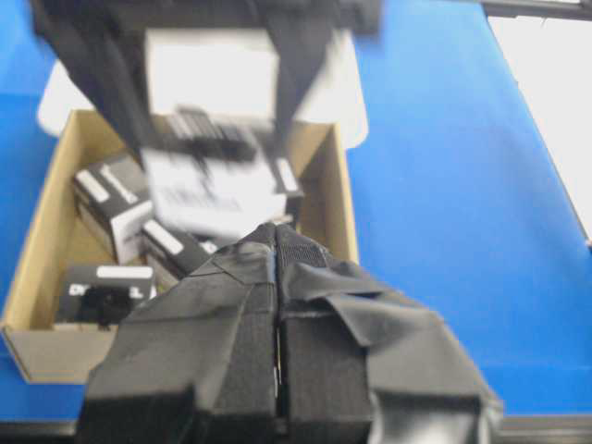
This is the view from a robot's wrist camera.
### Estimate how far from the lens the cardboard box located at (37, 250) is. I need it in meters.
0.390 metres

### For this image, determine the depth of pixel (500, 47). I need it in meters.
0.734 metres

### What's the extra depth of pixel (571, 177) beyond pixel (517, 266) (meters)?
0.093 metres

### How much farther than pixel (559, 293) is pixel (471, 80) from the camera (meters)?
0.192 metres

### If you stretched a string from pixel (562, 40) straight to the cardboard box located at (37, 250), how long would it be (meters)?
0.718 metres

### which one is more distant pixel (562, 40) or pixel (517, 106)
pixel (562, 40)

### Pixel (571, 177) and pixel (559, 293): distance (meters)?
0.163 metres

